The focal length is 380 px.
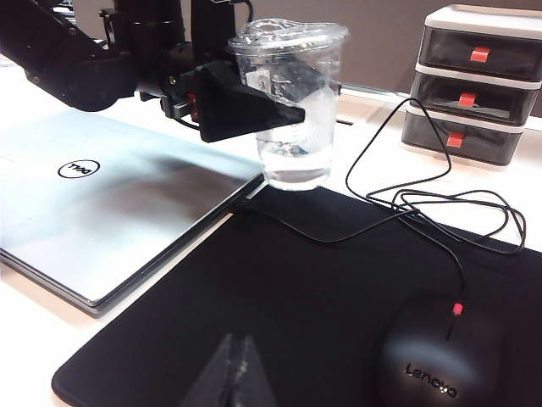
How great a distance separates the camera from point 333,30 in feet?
0.906

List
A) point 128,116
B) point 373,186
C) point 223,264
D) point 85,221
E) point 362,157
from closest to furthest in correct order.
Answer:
1. point 223,264
2. point 85,221
3. point 373,186
4. point 362,157
5. point 128,116

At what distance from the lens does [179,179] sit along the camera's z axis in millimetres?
388

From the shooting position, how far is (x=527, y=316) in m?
0.268

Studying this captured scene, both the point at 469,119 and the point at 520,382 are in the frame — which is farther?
the point at 469,119

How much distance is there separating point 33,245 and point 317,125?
239 mm

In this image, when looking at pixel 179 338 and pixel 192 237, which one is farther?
pixel 192 237

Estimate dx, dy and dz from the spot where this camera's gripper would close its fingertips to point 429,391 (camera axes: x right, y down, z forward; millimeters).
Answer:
(87, 58, 100)

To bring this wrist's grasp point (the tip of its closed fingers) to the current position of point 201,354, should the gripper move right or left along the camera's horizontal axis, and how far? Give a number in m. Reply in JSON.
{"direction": "left", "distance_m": 0.036}

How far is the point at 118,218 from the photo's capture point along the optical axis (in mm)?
331

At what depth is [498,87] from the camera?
422 millimetres

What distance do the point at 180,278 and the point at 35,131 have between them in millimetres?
323

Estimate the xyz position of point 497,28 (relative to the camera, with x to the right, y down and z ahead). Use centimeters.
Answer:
(22.8, -17.8, 39.6)

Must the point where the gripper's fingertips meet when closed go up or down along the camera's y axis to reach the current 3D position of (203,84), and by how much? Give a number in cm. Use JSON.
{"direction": "up", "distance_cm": 12.5}

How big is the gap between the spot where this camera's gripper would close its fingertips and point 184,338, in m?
0.166

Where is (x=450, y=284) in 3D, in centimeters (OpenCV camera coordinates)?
(13.3, 6.2, 29.3)

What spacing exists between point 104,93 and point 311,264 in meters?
0.234

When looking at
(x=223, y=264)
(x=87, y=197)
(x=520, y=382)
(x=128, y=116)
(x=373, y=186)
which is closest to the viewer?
(x=520, y=382)

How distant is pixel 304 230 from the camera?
343 mm

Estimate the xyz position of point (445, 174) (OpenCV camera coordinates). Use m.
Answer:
(0.196, -0.032, 0.447)

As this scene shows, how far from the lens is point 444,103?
457mm

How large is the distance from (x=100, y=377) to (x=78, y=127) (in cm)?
36.0

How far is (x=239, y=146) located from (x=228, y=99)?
20.8 centimetres

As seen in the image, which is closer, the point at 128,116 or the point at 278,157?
the point at 278,157

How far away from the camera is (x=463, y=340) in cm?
21.8

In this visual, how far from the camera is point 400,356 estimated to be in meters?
0.213
